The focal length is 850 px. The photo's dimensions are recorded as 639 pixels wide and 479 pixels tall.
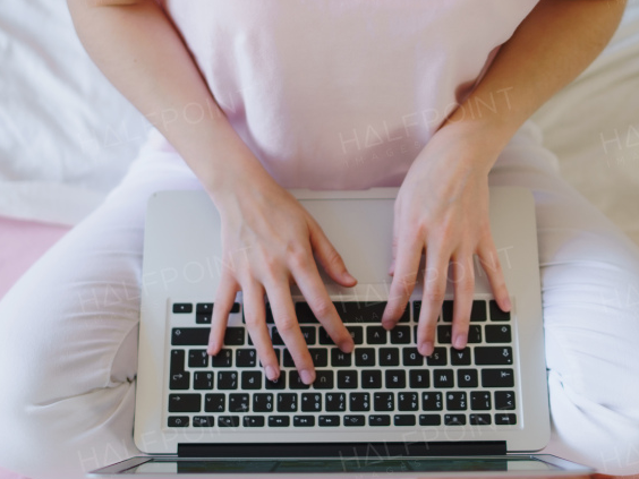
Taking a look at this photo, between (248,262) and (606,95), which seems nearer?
(248,262)

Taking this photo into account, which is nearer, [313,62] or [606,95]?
[313,62]

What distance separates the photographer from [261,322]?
76 cm

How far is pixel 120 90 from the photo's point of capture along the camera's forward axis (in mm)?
810

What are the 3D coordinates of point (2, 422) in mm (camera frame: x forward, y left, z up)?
(793, 291, -169)

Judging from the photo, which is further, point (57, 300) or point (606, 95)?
point (606, 95)

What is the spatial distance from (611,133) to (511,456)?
52cm

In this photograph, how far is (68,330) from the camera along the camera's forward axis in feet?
2.57

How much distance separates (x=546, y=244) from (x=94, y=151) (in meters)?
0.58

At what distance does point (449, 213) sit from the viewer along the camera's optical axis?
0.77 m

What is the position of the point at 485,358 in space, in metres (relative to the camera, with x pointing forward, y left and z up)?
(0.79, -0.15, -0.11)

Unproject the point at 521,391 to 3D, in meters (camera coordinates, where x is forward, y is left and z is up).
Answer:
(0.78, -0.18, -0.14)

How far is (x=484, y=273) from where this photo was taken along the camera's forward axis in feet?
2.63

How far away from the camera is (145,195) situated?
889mm

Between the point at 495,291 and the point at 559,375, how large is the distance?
0.33ft

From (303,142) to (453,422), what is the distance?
0.30 m

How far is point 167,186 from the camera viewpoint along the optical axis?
888mm

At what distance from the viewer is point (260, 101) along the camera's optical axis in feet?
2.57

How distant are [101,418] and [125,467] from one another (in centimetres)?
6

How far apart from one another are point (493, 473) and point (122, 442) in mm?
358

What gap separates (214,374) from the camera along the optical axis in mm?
778
